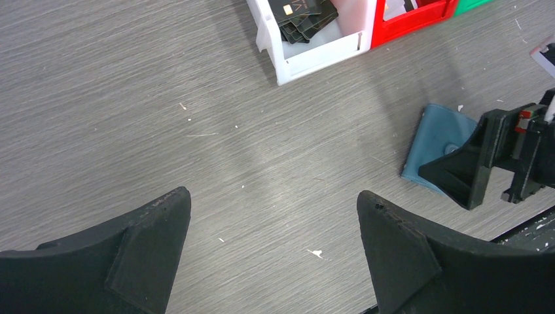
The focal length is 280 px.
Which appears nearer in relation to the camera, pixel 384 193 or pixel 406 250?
pixel 406 250

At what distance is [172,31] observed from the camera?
331 mm

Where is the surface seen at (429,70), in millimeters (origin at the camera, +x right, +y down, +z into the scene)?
(207, -119, 381)

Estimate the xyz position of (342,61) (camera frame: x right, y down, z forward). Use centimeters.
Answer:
(8.4, -12.5, 36.2)

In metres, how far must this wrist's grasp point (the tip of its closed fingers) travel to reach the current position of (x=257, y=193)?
0.20

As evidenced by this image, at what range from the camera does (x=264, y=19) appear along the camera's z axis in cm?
27.0

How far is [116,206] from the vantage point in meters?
0.32

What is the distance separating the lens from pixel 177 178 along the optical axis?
0.33 meters

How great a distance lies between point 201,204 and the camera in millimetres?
337

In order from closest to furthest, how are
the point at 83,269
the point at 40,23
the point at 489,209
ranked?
the point at 83,269, the point at 40,23, the point at 489,209

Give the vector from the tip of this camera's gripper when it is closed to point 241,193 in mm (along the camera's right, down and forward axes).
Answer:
(-41, 25, 194)

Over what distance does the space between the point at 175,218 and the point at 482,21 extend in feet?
1.58

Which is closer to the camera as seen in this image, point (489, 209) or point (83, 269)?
point (83, 269)

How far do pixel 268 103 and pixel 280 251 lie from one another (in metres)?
0.18

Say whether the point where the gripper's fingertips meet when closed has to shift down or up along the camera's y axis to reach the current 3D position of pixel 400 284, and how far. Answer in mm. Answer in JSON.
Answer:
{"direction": "down", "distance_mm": 25}

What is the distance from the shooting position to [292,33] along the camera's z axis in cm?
34.3

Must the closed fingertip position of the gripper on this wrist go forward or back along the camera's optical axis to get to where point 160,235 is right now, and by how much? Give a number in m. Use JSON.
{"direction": "back", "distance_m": 0.040}

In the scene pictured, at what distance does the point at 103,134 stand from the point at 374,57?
1.135 feet

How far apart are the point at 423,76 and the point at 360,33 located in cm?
12.5

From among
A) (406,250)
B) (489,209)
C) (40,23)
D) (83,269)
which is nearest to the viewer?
(83,269)

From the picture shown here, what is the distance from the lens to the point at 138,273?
0.09 m

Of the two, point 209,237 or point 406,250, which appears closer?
point 406,250

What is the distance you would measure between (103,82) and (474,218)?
0.51 meters

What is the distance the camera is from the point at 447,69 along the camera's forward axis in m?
0.39

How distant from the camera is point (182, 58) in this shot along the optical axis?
0.33 meters

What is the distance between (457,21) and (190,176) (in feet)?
1.36

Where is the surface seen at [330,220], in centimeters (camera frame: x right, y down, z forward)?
(6.8, 7.8, 36.1)
